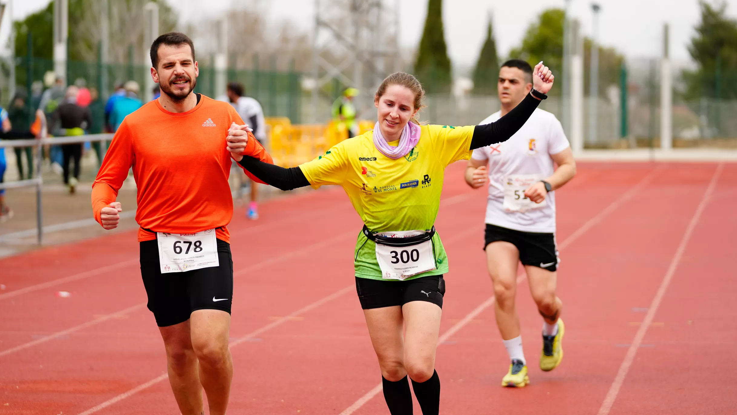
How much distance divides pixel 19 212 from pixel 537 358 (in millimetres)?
9757

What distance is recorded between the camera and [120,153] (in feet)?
15.8

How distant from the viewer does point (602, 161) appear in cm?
3425

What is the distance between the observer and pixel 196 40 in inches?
2443

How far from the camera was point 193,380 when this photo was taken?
4.97 meters

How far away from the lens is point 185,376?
493 cm

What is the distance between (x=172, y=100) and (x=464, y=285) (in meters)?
6.61

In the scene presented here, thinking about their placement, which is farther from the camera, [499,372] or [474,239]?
[474,239]

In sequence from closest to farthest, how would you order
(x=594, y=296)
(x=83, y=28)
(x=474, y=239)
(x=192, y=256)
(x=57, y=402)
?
(x=192, y=256) < (x=57, y=402) < (x=594, y=296) < (x=474, y=239) < (x=83, y=28)

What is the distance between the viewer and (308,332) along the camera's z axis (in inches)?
342

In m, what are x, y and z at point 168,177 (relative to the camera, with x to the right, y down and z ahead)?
(-0.90, -0.14, 4.77)

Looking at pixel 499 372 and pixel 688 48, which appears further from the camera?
pixel 688 48

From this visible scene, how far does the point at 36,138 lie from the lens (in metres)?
14.2

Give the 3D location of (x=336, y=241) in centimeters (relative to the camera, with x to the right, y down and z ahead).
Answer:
(-44, 47, 1465)

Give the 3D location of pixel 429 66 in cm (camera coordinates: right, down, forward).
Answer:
(340, -781, 5837)

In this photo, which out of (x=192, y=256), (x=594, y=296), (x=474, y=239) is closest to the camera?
(x=192, y=256)

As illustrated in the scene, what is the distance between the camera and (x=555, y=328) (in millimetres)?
7096

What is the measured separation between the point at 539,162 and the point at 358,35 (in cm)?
2633

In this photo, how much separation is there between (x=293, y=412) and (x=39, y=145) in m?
8.49

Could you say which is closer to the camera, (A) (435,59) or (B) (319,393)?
(B) (319,393)

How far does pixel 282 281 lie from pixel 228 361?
6.42m

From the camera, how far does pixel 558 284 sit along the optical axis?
1102 cm

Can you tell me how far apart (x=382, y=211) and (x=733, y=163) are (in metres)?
29.3
